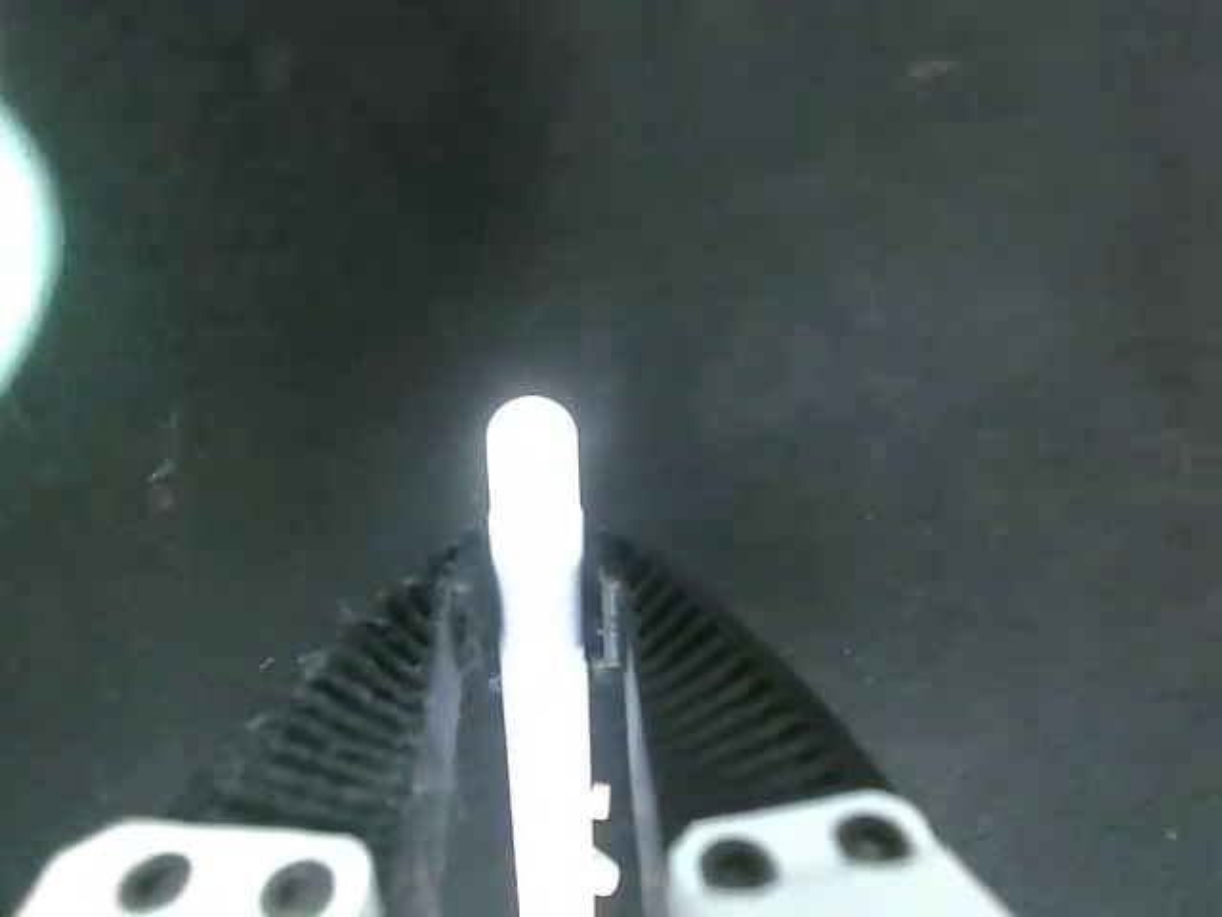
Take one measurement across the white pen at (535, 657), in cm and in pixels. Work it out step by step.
Physical size ~ 1.2 cm
Edge pixels: (502, 660), (583, 654)
Apparent size = sqrt((583 - 502)**2 + (660 - 654)**2) = 81 px
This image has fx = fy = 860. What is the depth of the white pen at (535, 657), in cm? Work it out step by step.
Depth = focal length * physical size / apparent size = 860 * 1.2 / 81 = 12.7 cm
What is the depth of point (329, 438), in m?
0.14
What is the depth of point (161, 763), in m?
0.17
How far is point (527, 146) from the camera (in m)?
0.12
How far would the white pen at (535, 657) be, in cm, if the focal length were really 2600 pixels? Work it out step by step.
Depth = focal length * physical size / apparent size = 2600 * 1.2 / 81 = 38.5 cm
